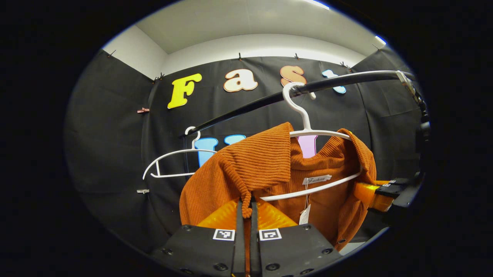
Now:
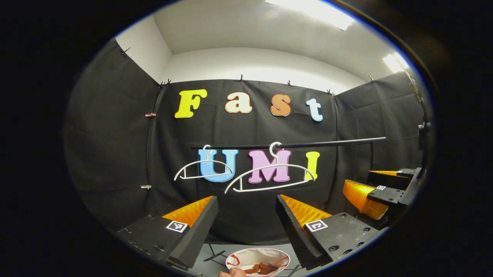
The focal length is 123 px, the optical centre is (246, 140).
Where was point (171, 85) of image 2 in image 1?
[164, 78]
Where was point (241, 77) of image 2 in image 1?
[239, 56]
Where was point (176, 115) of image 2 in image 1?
[169, 106]
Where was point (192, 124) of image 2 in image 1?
[187, 112]
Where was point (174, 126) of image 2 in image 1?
[168, 118]
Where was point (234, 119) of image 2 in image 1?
[236, 98]
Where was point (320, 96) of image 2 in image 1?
[335, 68]
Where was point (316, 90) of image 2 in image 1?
[328, 62]
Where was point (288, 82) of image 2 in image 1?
[295, 55]
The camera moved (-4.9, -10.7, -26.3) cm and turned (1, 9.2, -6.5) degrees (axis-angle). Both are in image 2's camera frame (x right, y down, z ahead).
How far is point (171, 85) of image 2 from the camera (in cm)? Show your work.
Match in image 1: (164, 78)
Lens distortion: too large to triangulate
Depth by eye ≈ 98.8 cm
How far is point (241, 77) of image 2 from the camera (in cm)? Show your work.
Match in image 1: (239, 56)
Lens distortion: too large to triangulate
Depth by eye ≈ 113.1 cm
